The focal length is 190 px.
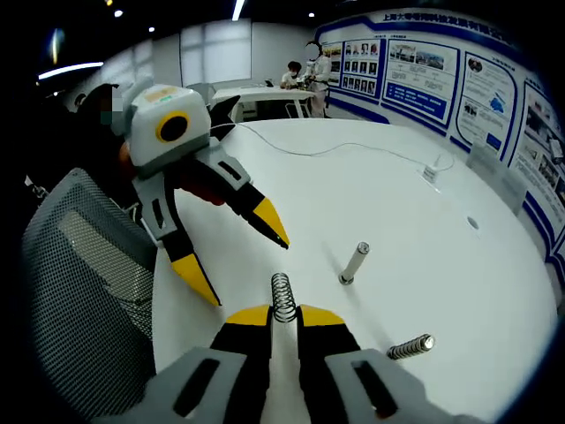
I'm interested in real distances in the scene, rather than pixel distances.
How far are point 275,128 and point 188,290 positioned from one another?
1.823 ft

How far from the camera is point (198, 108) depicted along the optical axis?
0.112 m

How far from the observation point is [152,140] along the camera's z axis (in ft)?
0.332

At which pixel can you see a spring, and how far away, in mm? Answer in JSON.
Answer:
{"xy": [411, 346], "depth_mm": 98}

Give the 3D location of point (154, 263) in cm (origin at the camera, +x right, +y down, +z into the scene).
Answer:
(-18.4, 6.3, 20.7)

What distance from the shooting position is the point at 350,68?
2.426m

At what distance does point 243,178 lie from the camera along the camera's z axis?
16.7 centimetres

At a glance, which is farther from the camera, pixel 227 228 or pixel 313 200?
pixel 313 200

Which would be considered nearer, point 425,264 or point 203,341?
point 203,341

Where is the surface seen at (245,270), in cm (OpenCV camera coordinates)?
(-4.4, 5.8, 19.6)

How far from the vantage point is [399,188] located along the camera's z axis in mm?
333

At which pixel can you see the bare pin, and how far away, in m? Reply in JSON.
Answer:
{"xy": [353, 263], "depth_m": 0.163}

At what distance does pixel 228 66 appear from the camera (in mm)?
3012

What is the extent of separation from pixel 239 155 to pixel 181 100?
1.052 feet

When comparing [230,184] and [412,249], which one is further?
[412,249]

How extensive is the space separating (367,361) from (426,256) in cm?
24.0

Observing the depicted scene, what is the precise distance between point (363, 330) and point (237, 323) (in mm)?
136

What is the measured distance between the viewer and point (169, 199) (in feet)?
0.456

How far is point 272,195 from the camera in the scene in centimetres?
29.5
